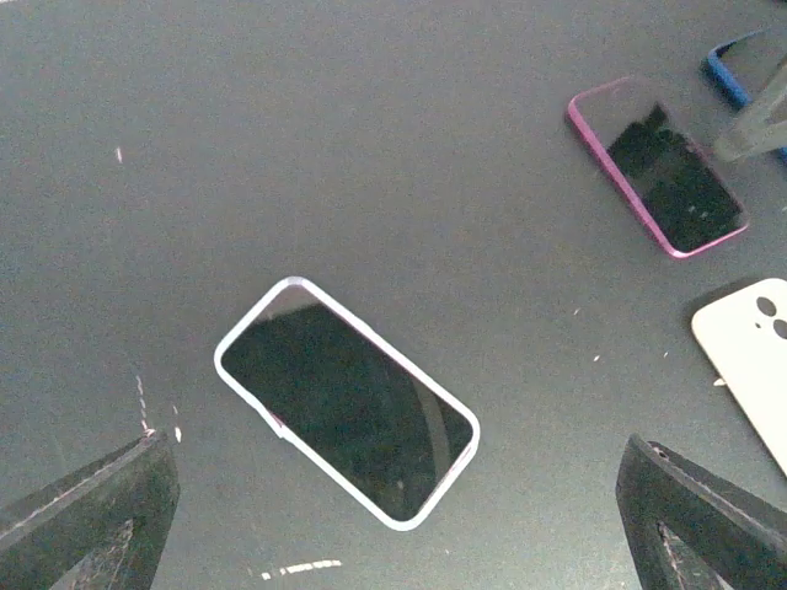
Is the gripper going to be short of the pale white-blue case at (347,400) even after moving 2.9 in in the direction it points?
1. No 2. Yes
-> 2.
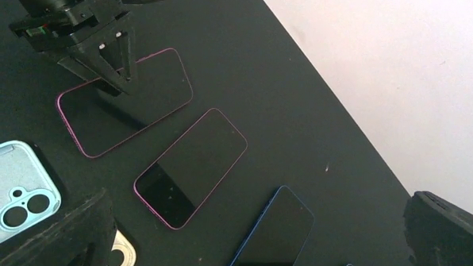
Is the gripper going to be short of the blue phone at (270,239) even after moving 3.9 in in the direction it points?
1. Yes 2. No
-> 1.
